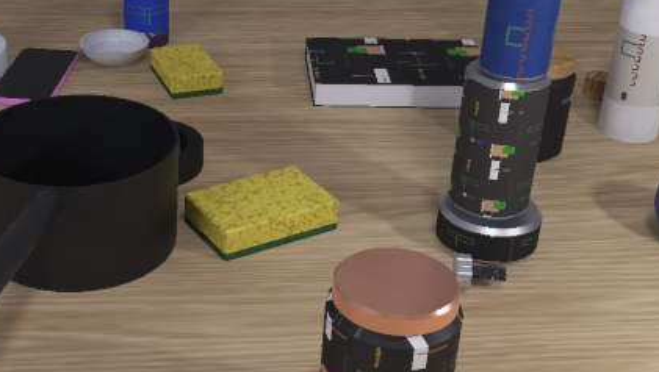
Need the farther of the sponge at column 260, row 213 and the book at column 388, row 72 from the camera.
The book.
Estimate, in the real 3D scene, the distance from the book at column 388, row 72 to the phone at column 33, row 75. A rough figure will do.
Roughly 394 mm.
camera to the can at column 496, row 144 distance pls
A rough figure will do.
Roughly 851 mm.
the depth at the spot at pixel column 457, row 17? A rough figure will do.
Roughly 1417 mm.
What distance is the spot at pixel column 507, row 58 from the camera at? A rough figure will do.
Roughly 820 mm.
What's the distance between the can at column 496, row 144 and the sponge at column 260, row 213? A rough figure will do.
Roughly 199 mm.
